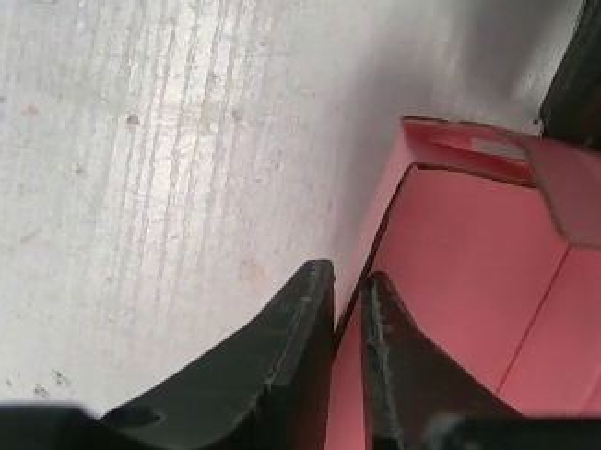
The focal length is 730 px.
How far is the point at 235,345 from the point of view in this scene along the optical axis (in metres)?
0.10

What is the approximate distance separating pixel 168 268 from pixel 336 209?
0.05 m

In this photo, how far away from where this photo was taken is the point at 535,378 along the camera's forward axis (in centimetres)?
21.8

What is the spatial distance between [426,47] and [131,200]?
9.0 centimetres

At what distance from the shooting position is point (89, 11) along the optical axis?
0.19 meters

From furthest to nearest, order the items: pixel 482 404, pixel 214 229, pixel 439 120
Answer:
pixel 214 229 → pixel 439 120 → pixel 482 404

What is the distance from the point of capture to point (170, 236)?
206 millimetres

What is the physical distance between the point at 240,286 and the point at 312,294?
0.09 metres

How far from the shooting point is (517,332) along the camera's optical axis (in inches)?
8.59

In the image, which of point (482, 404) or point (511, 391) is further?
point (511, 391)

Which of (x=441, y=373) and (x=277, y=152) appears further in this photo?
(x=277, y=152)

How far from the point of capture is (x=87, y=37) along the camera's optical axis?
0.19 m

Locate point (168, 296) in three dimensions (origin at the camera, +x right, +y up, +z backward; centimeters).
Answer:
(-3.7, -2.0, -21.2)

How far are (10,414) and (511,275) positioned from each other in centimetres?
19.1

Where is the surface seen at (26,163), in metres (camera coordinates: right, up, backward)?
(-0.073, 0.017, -0.202)

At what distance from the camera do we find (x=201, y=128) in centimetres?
19.6

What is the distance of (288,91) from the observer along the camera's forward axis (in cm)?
19.2

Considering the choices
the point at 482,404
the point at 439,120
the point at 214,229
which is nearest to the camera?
the point at 482,404

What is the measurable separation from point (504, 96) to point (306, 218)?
0.06 m

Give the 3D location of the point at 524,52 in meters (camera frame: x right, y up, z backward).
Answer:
(0.059, 0.045, -0.184)

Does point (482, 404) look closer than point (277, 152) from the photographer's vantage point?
Yes

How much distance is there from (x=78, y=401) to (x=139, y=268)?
0.05 meters

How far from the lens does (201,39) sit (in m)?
0.19
